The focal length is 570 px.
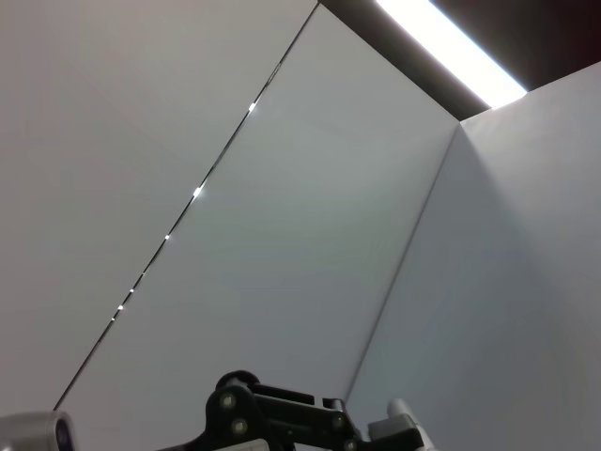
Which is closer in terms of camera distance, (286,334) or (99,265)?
(99,265)

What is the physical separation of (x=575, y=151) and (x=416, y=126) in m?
0.340

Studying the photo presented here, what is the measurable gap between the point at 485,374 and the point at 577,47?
8.876 ft

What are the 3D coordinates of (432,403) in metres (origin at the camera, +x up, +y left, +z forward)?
(-0.225, -0.160, 0.731)

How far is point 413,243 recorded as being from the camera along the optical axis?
39.33 inches

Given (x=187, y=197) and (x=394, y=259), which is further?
(x=394, y=259)

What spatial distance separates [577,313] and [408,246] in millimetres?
399

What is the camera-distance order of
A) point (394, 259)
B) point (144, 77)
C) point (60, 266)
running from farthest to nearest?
point (394, 259) → point (144, 77) → point (60, 266)

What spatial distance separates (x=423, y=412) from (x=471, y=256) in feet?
0.787

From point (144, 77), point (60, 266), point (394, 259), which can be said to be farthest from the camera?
point (394, 259)

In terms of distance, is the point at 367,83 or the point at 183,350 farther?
the point at 367,83

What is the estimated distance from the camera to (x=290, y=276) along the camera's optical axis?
0.882m

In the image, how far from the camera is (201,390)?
77.4cm

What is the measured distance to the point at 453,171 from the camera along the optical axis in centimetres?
103.4

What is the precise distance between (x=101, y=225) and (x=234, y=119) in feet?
0.858

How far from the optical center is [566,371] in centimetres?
59.7

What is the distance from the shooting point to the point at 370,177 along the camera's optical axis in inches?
39.11

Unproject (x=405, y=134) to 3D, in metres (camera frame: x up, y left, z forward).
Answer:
(0.171, -0.182, 1.052)

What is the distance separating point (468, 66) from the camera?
9.985 feet

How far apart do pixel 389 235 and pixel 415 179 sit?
0.128 meters

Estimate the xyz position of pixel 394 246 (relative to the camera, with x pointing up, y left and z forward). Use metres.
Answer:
(-0.034, -0.154, 0.991)

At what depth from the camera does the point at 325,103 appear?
97.5 cm

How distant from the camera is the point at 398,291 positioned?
94.9cm
